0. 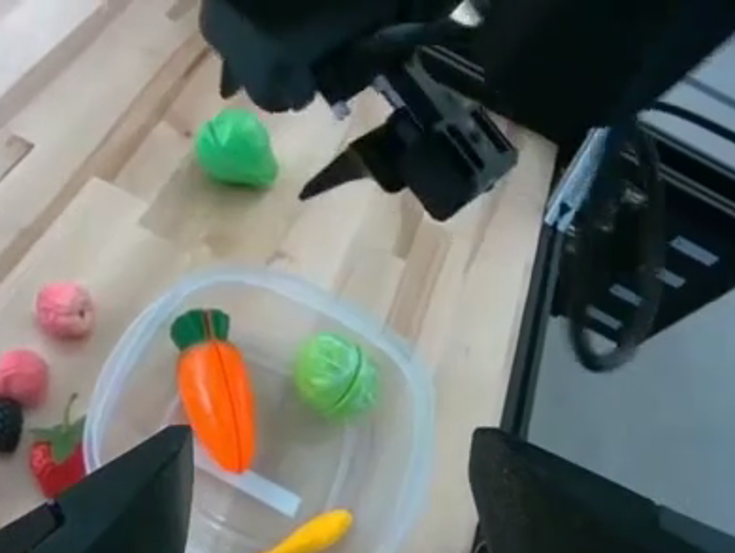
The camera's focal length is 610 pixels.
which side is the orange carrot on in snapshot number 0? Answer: left
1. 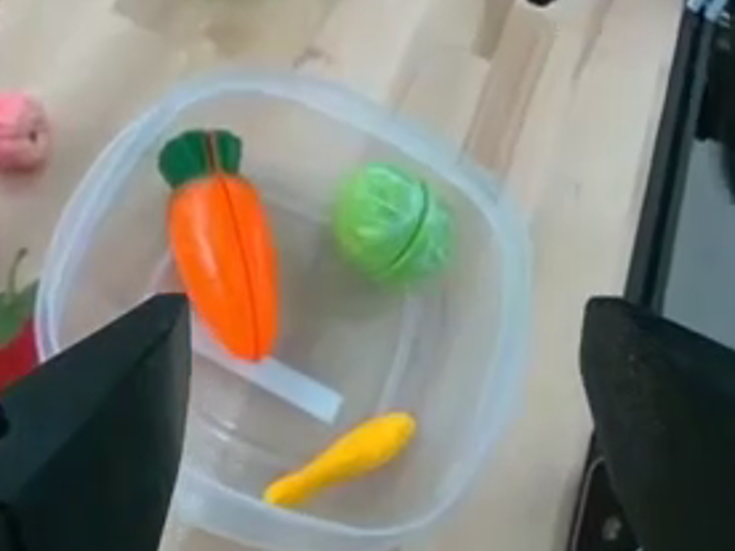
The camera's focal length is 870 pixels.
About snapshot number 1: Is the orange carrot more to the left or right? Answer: left
